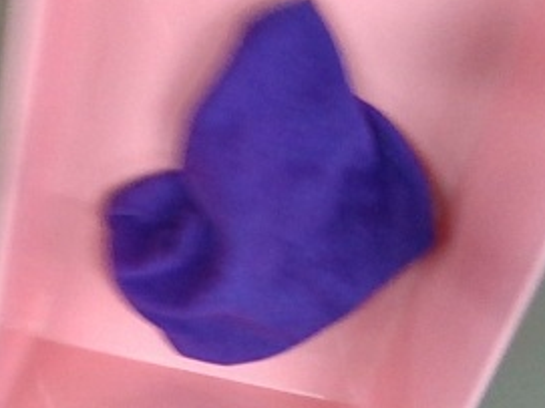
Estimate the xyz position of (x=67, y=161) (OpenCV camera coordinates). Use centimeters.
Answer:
(-11.7, -2.4, 43.4)

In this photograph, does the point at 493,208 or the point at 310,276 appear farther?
the point at 310,276

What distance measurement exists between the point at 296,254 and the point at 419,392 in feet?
0.346

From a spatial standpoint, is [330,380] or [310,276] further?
[330,380]

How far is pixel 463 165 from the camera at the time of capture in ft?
1.489

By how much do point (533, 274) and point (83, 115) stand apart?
0.239 meters

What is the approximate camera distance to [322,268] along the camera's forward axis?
0.456 meters

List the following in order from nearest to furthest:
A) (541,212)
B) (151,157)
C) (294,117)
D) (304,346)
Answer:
1. (541,212)
2. (294,117)
3. (151,157)
4. (304,346)

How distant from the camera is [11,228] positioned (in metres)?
0.350

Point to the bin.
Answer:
(9, 173)

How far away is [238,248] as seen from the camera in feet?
1.406

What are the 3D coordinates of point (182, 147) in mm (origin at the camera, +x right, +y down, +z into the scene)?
(-50, -31, 430)

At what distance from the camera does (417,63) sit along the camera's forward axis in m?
0.424

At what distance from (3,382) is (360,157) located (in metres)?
0.238

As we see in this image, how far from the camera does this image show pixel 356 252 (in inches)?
17.97

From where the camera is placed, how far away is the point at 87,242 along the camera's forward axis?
1.512 feet

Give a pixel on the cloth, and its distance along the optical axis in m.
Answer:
(286,191), 0.428 m

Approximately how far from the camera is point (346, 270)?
1.508 ft

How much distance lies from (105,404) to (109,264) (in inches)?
3.41
